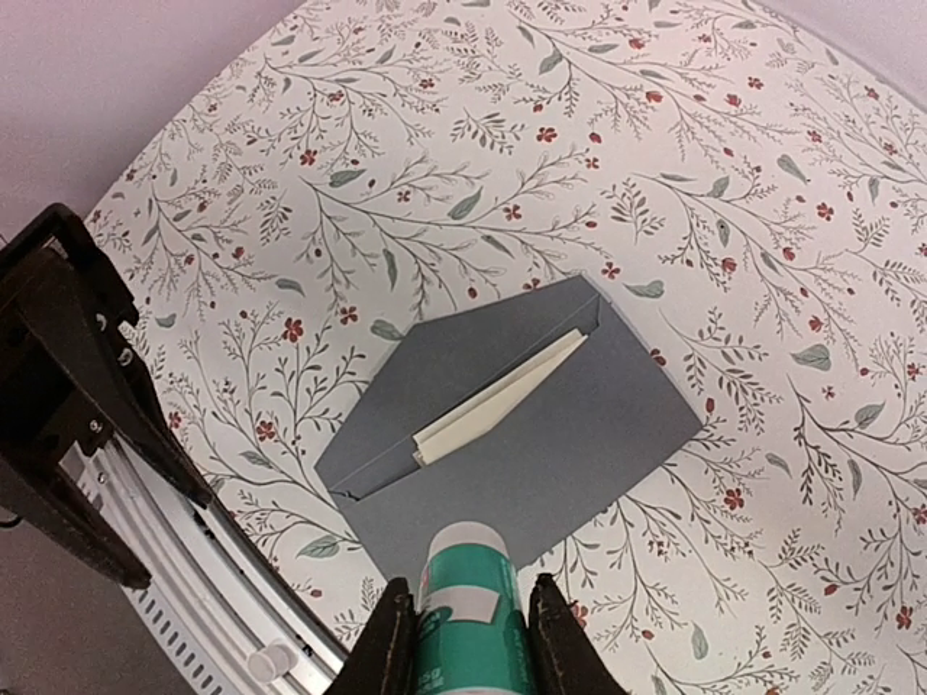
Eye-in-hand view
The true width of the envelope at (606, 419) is 21.6 centimetres.
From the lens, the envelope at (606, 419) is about 29.6 centimetres away.
